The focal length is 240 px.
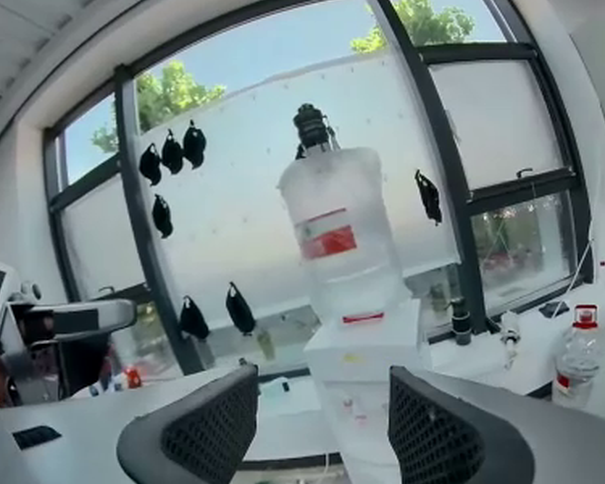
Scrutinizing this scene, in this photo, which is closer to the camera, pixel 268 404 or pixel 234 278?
pixel 268 404

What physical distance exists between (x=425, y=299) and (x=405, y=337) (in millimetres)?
801

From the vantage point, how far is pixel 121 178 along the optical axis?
133.6 centimetres

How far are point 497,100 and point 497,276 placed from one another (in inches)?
38.93

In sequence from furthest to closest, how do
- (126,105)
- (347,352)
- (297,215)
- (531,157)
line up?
(126,105) > (531,157) > (297,215) > (347,352)

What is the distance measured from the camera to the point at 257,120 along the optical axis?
1225mm

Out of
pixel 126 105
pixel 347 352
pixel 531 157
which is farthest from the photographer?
pixel 126 105

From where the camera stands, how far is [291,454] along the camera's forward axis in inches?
37.90

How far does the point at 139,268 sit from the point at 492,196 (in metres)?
2.014

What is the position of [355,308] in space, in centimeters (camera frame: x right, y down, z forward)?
(13.1, 16.6, 58.0)

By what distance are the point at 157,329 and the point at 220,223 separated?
837 mm

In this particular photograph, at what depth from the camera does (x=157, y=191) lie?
4.345ft

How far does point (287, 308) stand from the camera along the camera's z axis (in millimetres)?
1275

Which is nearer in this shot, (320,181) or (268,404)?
(320,181)

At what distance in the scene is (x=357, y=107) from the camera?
1153mm

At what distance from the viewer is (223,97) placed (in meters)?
1.244

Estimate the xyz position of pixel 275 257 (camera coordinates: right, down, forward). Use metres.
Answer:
(-0.142, 0.079, 1.262)

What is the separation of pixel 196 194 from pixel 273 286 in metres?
0.664

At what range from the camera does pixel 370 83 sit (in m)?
1.135

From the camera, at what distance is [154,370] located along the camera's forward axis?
145.7 centimetres

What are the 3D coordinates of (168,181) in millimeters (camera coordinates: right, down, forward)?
(-774, -353, 1312)

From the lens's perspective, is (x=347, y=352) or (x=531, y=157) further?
(x=531, y=157)

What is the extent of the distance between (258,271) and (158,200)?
0.721 meters
